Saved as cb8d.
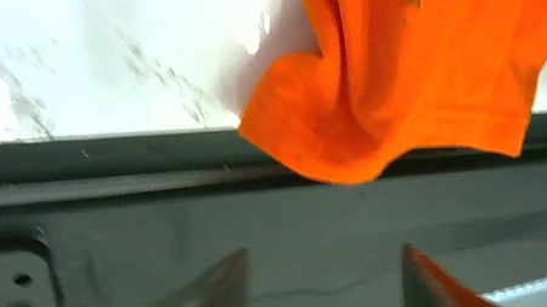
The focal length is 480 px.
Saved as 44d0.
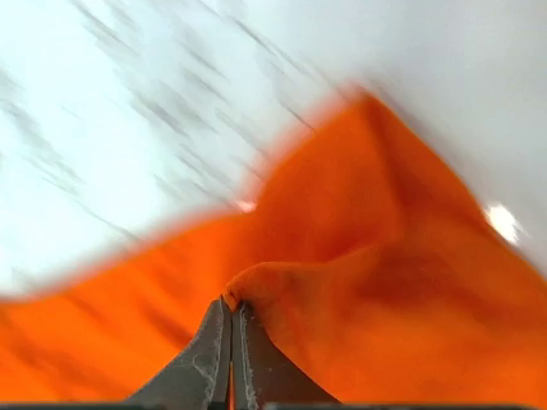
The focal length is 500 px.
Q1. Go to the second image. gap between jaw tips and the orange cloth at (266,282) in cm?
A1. 2.4cm.

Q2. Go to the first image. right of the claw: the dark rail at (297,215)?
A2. No.

